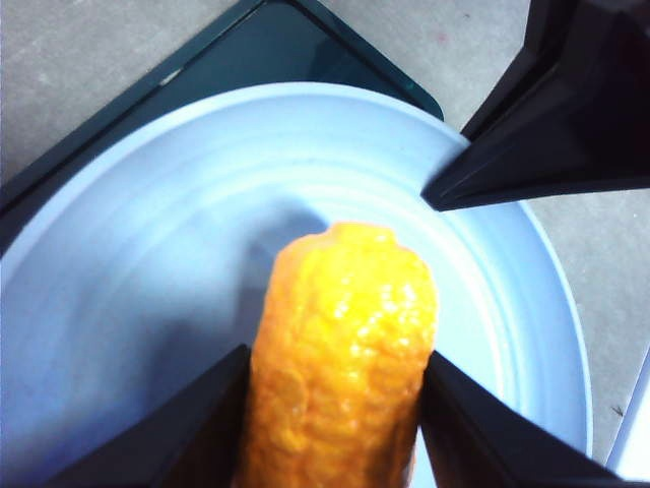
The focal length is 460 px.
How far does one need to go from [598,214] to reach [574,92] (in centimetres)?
26.1

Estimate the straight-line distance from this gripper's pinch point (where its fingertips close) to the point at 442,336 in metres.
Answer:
0.085

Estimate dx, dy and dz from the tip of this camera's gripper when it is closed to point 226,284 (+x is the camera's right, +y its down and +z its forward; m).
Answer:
(-0.040, -0.015, 0.045)

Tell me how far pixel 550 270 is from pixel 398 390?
0.393ft

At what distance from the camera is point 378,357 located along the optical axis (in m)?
0.094

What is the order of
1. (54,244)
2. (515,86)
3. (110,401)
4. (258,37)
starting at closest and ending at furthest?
(54,244) → (110,401) → (515,86) → (258,37)

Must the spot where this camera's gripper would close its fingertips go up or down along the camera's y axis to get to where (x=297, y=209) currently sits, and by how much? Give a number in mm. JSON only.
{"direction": "up", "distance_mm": 43}

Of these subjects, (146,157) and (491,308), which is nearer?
(146,157)

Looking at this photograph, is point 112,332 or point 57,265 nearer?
point 57,265

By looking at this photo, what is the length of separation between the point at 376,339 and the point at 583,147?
3.67 inches

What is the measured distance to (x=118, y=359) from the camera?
0.477 feet

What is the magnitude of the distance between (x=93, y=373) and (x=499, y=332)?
0.154 m

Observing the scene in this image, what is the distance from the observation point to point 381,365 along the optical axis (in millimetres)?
94

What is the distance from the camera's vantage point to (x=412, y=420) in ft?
0.329

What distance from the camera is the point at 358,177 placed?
0.602ft

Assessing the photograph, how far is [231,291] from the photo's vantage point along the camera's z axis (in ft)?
0.557

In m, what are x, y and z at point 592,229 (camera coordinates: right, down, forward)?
(0.194, -0.011, 0.346)

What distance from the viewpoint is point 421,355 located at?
0.102 m

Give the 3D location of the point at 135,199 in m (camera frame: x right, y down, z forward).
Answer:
(-0.058, -0.013, 0.137)

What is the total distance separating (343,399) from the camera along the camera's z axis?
0.090 meters

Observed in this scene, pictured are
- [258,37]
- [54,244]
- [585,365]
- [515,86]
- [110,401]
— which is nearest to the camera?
[54,244]

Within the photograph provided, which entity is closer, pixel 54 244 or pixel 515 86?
pixel 54 244

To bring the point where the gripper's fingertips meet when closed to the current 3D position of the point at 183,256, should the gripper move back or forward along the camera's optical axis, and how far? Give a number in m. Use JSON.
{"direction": "forward", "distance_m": 0.035}

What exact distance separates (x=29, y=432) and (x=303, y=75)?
0.866ft

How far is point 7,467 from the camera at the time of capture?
0.112 meters

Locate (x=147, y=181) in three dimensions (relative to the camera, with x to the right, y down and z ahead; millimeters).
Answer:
(-55, -19, 137)

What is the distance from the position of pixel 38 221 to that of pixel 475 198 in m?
0.138
